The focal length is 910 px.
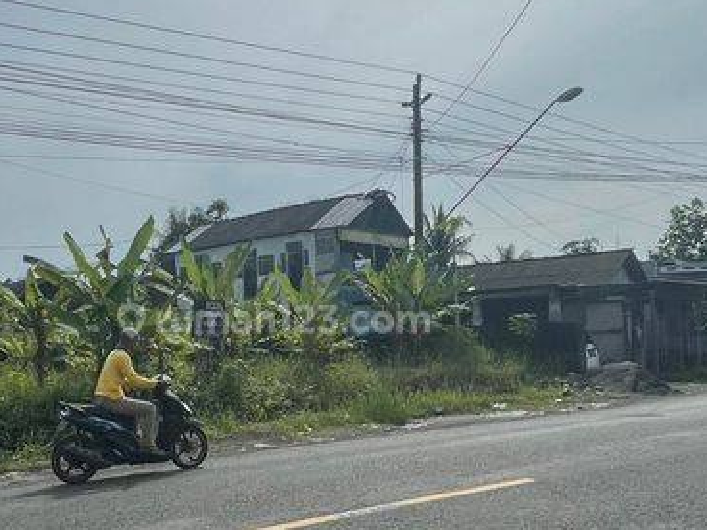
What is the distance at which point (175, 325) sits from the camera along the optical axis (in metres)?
17.0

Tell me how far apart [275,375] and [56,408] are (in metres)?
5.54

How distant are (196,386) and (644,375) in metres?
15.0

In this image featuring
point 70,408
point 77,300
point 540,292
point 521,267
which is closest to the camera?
point 70,408

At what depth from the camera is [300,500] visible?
25.8 feet

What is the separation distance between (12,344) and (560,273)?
23.2 m

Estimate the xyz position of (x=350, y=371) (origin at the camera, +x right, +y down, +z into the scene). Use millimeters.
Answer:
(-77, 2350, 19919)

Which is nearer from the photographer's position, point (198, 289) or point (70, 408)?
point (70, 408)

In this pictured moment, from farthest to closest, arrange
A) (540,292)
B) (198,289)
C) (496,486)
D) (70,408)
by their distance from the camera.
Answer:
(540,292)
(198,289)
(70,408)
(496,486)

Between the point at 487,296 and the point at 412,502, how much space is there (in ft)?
84.2

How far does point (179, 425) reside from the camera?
34.9 feet

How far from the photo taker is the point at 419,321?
23448 mm

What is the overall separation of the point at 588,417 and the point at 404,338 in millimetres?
7687

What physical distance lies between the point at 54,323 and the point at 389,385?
25.8ft

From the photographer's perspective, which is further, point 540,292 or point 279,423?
point 540,292

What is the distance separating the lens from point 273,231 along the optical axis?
42948mm

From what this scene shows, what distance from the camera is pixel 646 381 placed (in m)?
26.1

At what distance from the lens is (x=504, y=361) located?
82.0 ft

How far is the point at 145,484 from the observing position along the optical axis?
9.30 metres

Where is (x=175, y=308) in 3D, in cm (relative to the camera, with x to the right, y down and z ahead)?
(-363, 88, 1828)

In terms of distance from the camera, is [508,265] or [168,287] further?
[508,265]

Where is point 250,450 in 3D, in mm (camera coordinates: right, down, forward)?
(-1556, 2805, 13510)

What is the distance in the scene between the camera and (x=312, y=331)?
20927 millimetres
